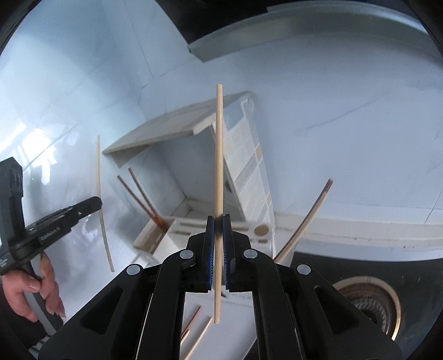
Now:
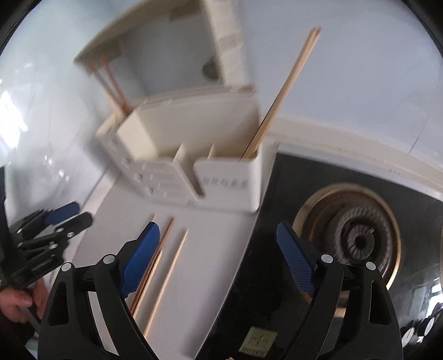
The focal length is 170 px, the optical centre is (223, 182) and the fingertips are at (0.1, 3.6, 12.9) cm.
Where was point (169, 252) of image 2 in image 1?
[194, 333]
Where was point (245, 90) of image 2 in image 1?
[261, 232]
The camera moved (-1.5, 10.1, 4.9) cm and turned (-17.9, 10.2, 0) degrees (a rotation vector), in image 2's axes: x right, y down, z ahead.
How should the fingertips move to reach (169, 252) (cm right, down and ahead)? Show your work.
Match in image 1: (194, 333)
Lens distortion: too large to triangulate
Depth by eye ≈ 25.2 cm
Right of the camera ≈ -8.9 cm
Down from the camera ≈ 11.6 cm
From the fingertips = (right, down, depth) - fingertips = (-8.9, 11.6, 25.2) - (0.1, 3.6, 12.9) = (-9.0, 8.0, 12.3) cm
Between the fingers? no
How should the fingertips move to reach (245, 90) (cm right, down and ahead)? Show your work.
Match in image 1: (261, 232)
Lens distortion: too large to triangulate
Depth by eye ≈ 16.7 cm
Right of the camera ≈ 2.5 cm
Down from the camera ≈ -10.1 cm
From the fingertips = (right, down, depth) - fingertips = (2.5, -10.1, 16.7) - (0.1, 3.6, 12.9) = (2.4, -13.7, 3.8) cm
Between the fingers? no
